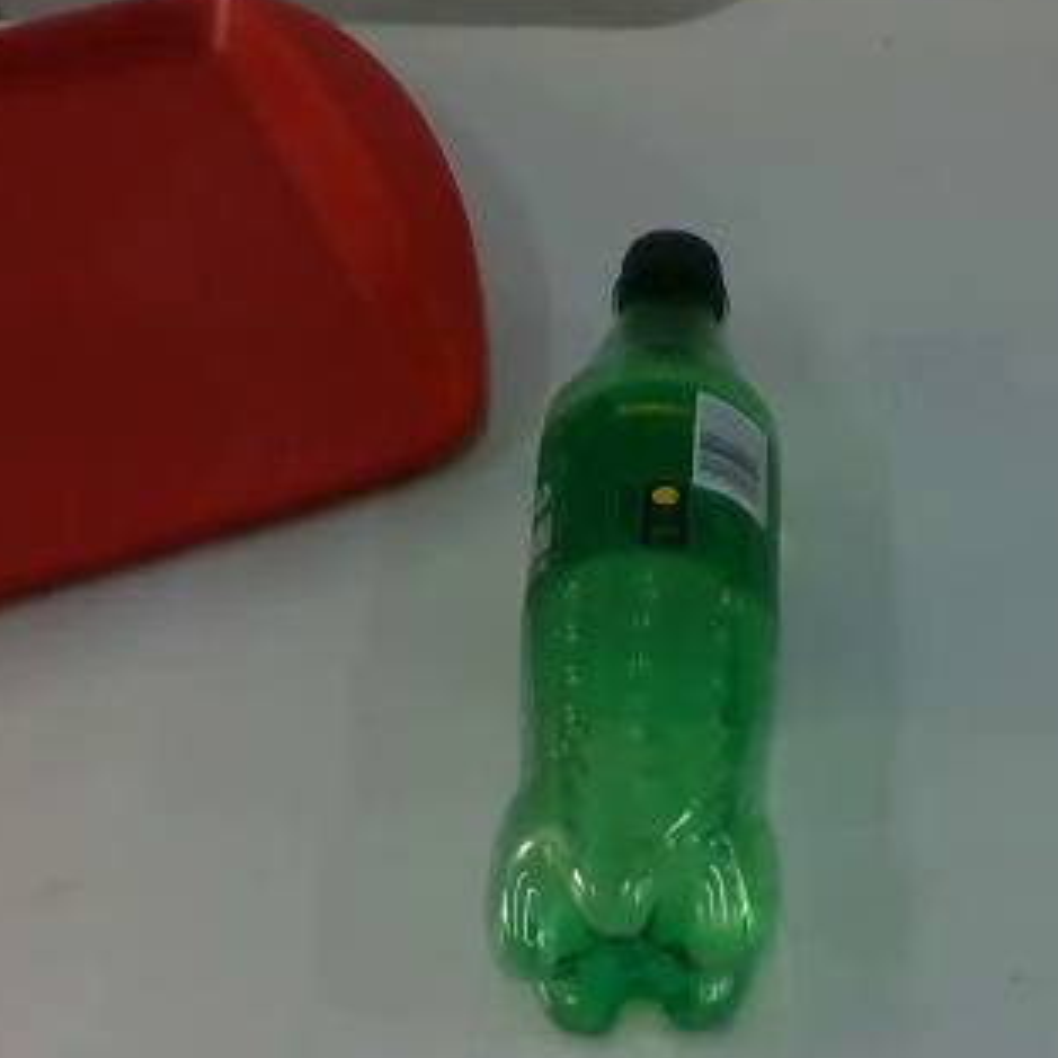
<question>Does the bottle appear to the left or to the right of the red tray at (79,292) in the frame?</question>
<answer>right</answer>
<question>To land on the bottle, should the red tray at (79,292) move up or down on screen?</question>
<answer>down</answer>
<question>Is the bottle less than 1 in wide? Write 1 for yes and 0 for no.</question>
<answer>0</answer>
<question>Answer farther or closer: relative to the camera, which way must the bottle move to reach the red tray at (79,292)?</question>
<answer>farther</answer>
